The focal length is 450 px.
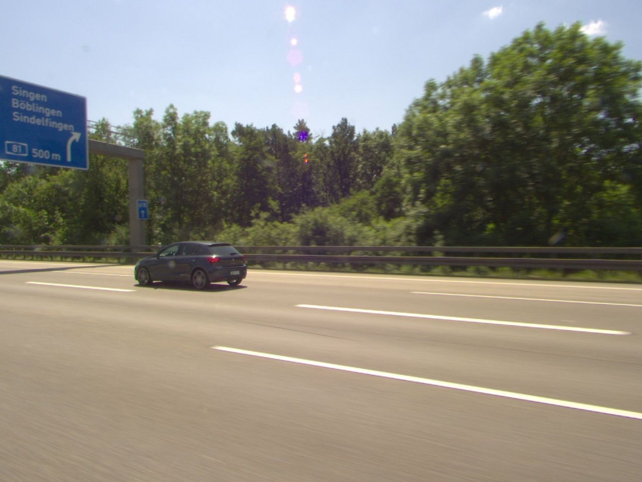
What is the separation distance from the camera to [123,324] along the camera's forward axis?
7993mm

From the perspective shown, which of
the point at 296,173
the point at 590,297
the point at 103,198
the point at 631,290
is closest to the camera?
the point at 590,297

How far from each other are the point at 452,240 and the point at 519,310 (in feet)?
45.5

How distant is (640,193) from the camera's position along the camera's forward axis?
857 inches

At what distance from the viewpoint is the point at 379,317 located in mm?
8624

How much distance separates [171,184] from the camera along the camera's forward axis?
125ft

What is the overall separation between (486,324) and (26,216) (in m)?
49.9

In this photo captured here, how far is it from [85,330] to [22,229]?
44793 mm

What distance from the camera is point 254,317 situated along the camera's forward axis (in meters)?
8.66

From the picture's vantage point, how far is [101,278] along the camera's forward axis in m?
17.2

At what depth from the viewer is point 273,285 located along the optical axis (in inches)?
570

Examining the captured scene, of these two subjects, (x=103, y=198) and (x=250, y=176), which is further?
(x=103, y=198)

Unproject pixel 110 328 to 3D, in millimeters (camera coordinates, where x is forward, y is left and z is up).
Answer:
(7536, 3563, -1413)

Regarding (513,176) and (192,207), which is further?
(192,207)

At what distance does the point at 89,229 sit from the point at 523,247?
1439 inches

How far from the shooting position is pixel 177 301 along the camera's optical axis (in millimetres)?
10968

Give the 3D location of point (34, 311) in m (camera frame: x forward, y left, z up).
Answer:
(9.22, 5.96, -1.41)

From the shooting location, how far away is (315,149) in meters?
60.2

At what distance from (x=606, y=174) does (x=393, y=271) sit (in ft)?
52.6

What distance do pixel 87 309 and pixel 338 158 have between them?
47.3 metres

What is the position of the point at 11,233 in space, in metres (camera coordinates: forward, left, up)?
(44.48, 31.17, 0.75)

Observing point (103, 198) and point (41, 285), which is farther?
point (103, 198)

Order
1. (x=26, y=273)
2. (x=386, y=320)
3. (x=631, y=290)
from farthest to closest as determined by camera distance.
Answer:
(x=26, y=273) → (x=631, y=290) → (x=386, y=320)
